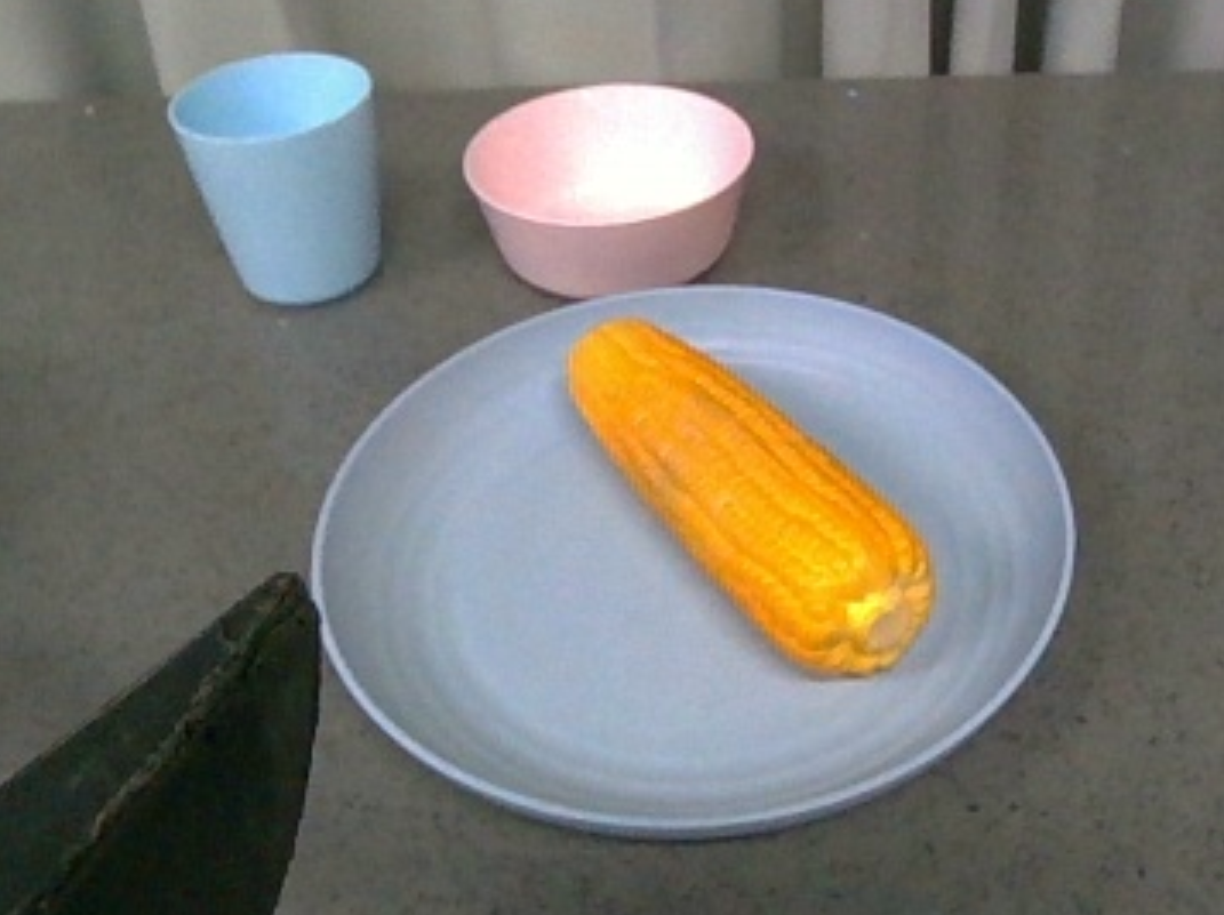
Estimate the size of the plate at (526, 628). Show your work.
Actual span ≈ 21.8 cm
Edges: (313, 562), (1071, 562)
Span in the image = 1071 - 313 = 758 px
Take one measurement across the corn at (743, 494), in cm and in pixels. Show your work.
Actual span ≈ 4.7 cm
Edges: (689, 549), (803, 435)
Span in the image = √((803 - 689)² + (549 - 435)²) = 161 px
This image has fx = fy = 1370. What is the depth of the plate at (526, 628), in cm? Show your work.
Distance from the camera = focal length × actual span / span in the image = 1370 × 21.8 / 758 = 39.4 cm
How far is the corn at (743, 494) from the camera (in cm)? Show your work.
Distance from the camera = focal length × actual span / span in the image = 1370 × 4.7 / 161 = 40.0 cm
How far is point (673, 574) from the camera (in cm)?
41.8
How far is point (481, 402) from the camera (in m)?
0.466
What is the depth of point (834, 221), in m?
0.607
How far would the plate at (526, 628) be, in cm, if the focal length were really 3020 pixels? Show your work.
Distance from the camera = focal length × actual span / span in the image = 3020 × 21.8 / 758 = 86.9 cm
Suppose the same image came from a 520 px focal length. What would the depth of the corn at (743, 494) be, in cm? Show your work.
Distance from the camera = focal length × actual span / span in the image = 520 × 4.7 / 161 = 15.2 cm
